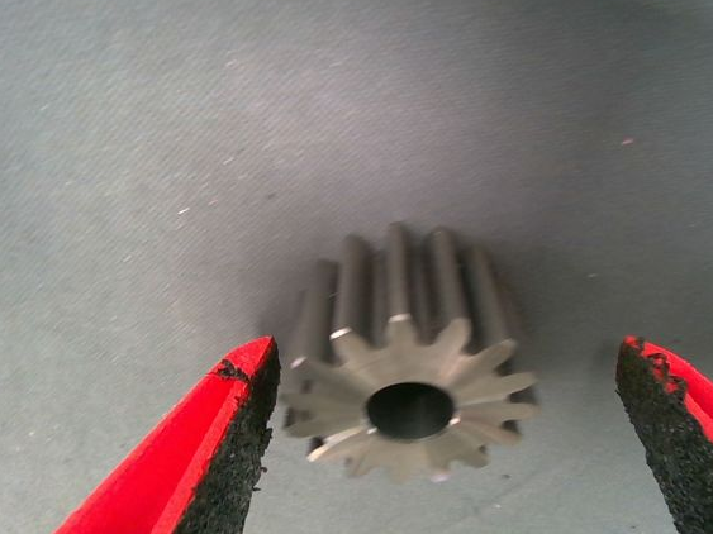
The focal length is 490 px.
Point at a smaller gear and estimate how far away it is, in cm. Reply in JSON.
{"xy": [403, 372], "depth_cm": 7.6}
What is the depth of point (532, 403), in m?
0.082
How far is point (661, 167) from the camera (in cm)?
8.8
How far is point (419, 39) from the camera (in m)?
0.075
